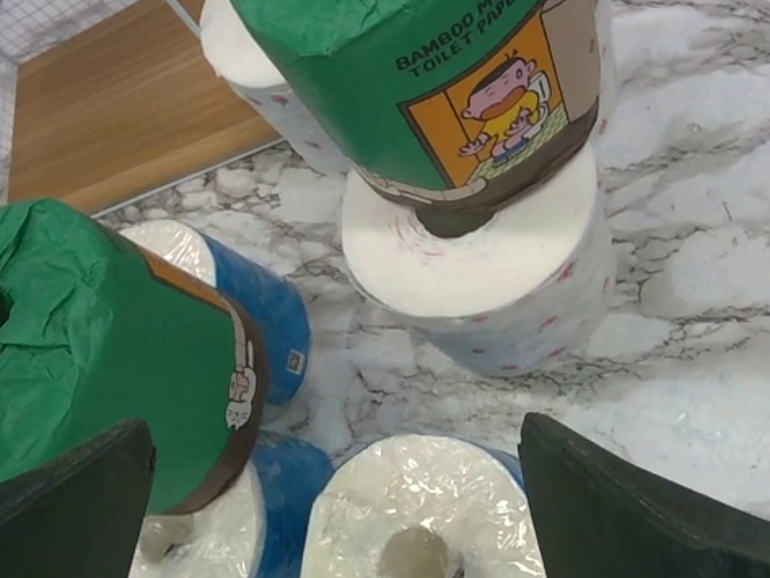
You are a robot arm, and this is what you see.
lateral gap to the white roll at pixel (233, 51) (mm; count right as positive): -60
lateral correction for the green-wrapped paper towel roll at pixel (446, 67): right
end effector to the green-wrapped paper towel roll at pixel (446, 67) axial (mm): 97
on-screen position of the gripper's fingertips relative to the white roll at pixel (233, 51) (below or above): below
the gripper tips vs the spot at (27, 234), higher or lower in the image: lower
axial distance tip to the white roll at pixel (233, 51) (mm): 266
